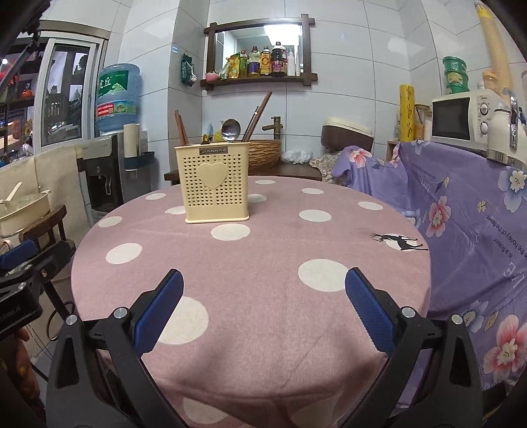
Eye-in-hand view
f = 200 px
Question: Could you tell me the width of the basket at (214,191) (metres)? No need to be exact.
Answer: 0.13 m

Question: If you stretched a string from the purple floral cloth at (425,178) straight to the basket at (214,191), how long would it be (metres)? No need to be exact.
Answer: 0.86 m

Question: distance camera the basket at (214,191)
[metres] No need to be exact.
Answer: 0.38 m

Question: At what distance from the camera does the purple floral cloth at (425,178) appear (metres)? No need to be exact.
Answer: 0.67 m

